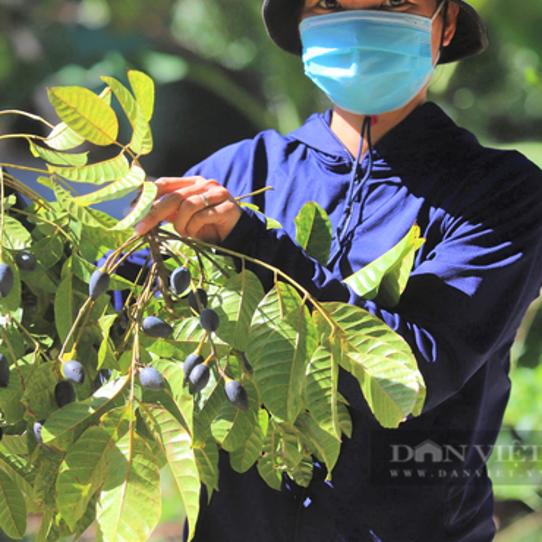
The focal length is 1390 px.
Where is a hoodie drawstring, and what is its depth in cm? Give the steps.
Location: (355, 186)
Opposite edges: (337, 257), (371, 116)
Apparent size = √((371 − 337)² + (257 − 116)²) = 145 px
True size ≈ 14.8 cm
Depth = focal length × true size ÷ apparent size = 1390 × 14.8 ÷ 145 = 141.9 cm
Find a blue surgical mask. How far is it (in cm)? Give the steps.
Location: (368, 57)
Opposite edges: (303, 54), (434, 60)
Apparent size = √((434 − 303)² + (60 − 54)²) = 131 px
True size ≈ 13.7 cm
Depth = focal length × true size ÷ apparent size = 1390 × 13.7 ÷ 131 = 145.4 cm
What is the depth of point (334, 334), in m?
1.130
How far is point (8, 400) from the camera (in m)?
1.153
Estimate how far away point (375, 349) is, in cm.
112.7
